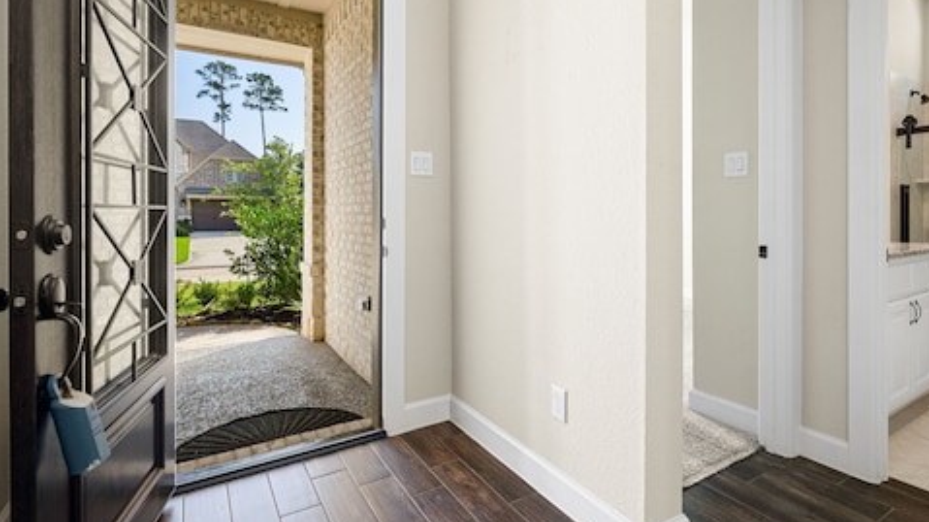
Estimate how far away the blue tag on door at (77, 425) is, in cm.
97.5
